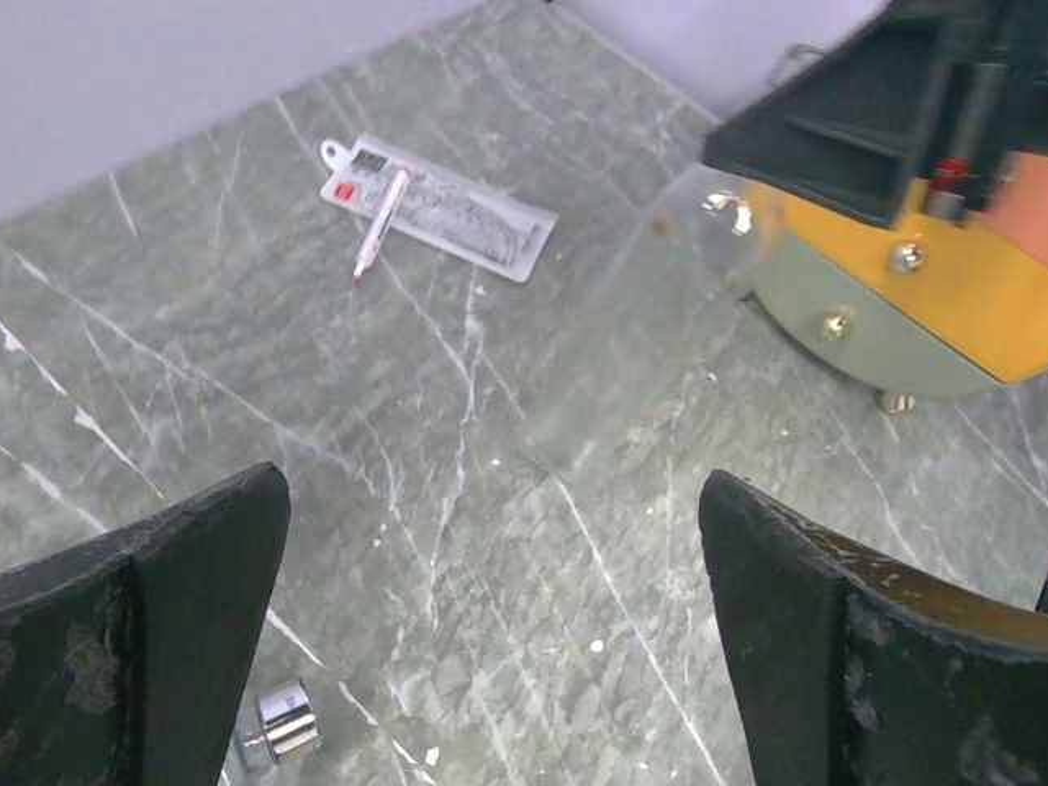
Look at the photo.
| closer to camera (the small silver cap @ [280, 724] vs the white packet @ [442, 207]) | small silver cap |
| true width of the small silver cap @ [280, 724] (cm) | 2.3 |
